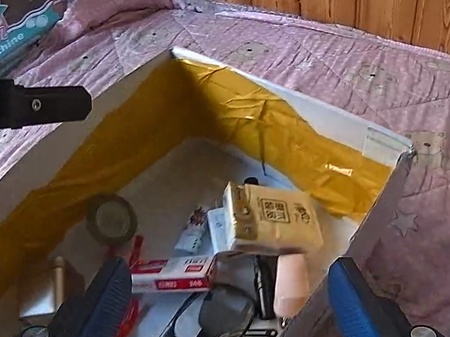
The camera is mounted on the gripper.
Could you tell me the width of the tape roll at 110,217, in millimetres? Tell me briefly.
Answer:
The tape roll at 110,217: about 50 mm.
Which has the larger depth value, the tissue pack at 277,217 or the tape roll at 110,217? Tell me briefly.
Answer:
I think the tape roll.
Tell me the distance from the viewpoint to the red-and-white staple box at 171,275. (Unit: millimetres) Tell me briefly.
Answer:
It's about 268 mm away.
